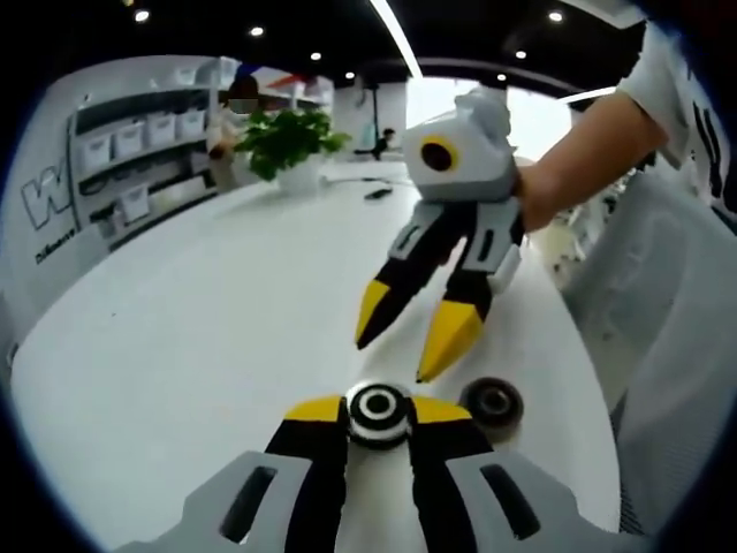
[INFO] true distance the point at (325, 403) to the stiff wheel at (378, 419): 1.4 in
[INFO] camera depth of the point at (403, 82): 148.3 in
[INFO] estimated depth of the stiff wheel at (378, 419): 4.5 in
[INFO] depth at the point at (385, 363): 6.8 in
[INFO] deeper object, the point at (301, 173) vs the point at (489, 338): The point at (301, 173)
